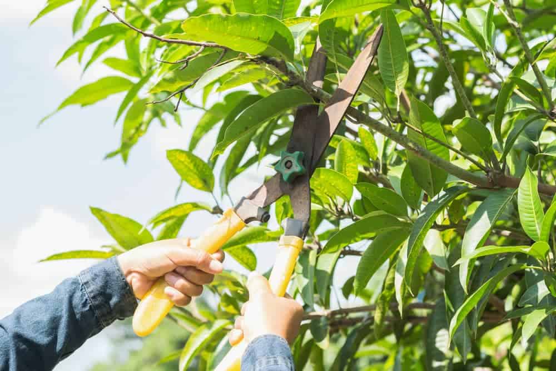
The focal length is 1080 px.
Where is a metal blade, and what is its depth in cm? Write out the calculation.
Location: (343, 98)
Opposite edges: (309, 171), (381, 25)
Apparent size = √((381 − 309)² + (171 − 25)²) = 163 px
Actual size ≈ 22.8 cm
Depth = focal length × actual size / apparent size = 1080 × 22.8 / 163 = 151.1 cm
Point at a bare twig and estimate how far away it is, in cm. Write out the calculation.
Location: (164, 39)
Opposite edges: (103, 6), (225, 49)
Apparent size = √((225 − 103)² + (49 − 6)²) = 129 px
Actual size ≈ 16.4 cm
Depth = focal length × actual size / apparent size = 1080 × 16.4 / 129 = 137.3 cm
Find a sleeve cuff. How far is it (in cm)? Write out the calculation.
Location: (108, 291)
Opposite edges: (96, 264), (120, 318)
Apparent size = √((120 − 96)² + (318 − 264)²) = 59 px
Actual size ≈ 9.4 cm
Depth = focal length × actual size / apparent size = 1080 × 9.4 / 59 = 172.1 cm
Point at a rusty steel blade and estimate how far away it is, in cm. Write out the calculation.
Location: (317, 128)
Opposite edges: (263, 207), (380, 25)
Apparent size = √((380 − 263)² + (207 − 25)²) = 216 px
Actual size ≈ 31.5 cm
Depth = focal length × actual size / apparent size = 1080 × 31.5 / 216 = 157.5 cm
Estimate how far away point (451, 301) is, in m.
1.775
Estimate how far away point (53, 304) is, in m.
1.705
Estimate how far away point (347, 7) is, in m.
1.425
